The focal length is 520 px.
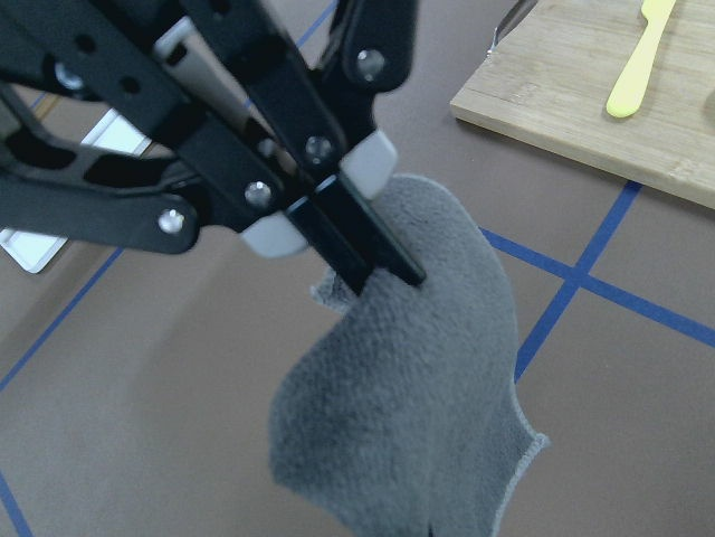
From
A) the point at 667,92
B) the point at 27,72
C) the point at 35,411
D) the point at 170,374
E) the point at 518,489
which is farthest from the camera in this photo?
the point at 35,411

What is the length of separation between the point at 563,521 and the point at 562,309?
0.126 m

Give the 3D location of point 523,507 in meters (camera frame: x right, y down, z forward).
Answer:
(0.093, 0.136, 0.291)

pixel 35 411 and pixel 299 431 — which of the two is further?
pixel 35 411

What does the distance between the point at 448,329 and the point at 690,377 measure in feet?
0.772

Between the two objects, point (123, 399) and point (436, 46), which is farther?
point (436, 46)

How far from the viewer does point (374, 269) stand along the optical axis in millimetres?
126

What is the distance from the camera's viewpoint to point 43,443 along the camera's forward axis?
0.453 meters

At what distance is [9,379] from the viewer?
1.671 ft

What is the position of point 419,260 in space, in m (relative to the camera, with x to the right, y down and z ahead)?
(0.016, -0.002, 0.133)

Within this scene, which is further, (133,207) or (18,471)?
(18,471)

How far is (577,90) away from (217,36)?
1.220 ft

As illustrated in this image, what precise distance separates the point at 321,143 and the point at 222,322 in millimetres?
358

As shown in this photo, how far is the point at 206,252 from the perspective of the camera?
489mm

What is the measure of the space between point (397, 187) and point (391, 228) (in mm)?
29

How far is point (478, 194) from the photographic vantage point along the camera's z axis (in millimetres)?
403

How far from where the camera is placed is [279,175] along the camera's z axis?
108mm

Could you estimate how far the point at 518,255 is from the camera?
36.5 centimetres

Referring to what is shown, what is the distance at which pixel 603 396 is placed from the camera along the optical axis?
0.993 feet

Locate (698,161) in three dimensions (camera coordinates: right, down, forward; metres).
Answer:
(0.219, -0.068, 0.332)

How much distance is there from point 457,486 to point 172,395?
0.328 meters

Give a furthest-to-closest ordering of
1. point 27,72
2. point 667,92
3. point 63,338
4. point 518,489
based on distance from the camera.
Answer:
point 63,338, point 667,92, point 518,489, point 27,72

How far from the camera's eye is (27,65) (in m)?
0.093
